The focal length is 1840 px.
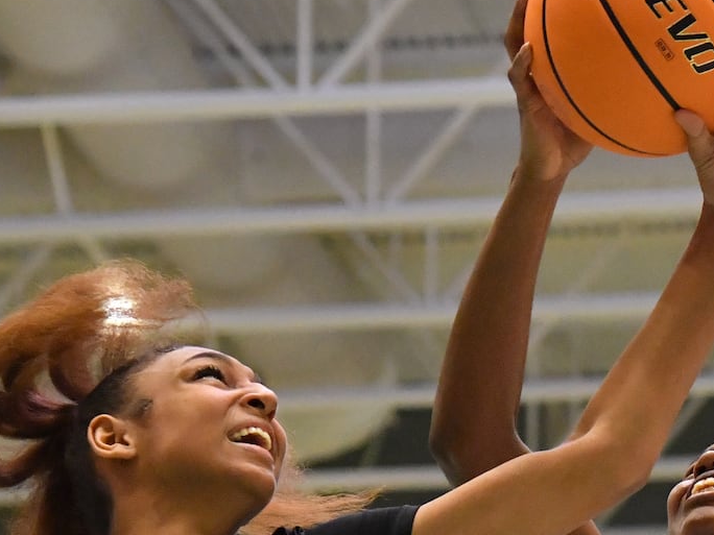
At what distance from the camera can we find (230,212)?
922cm

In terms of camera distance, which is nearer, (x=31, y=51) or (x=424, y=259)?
(x=31, y=51)

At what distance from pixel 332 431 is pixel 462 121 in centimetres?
339

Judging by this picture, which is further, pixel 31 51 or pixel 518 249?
pixel 31 51

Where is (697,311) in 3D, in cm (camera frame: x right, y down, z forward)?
(47, 6, 251)

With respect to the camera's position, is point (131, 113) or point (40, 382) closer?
point (40, 382)

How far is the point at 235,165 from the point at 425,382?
3.26 meters

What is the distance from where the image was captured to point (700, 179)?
265 centimetres

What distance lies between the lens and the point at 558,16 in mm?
2746

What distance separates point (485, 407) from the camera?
284cm

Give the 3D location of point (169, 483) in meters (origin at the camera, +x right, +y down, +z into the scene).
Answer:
(-0.26, 0.29, 2.52)

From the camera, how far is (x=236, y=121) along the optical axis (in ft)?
32.7

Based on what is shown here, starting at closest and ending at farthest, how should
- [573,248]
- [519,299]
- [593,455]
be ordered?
[593,455], [519,299], [573,248]

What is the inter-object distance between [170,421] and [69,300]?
1.08 feet

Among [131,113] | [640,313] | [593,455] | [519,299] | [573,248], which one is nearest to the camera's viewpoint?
[593,455]

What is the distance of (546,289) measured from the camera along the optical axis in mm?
11985

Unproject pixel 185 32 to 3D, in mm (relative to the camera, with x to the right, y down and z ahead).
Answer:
(-910, -1249, 9935)

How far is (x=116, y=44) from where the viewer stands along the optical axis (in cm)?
876

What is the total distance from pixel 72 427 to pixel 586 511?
0.78m

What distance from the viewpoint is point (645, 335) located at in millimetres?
2502

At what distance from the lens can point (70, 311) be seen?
109 inches

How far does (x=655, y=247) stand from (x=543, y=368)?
1735 millimetres

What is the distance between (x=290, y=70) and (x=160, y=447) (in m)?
8.34
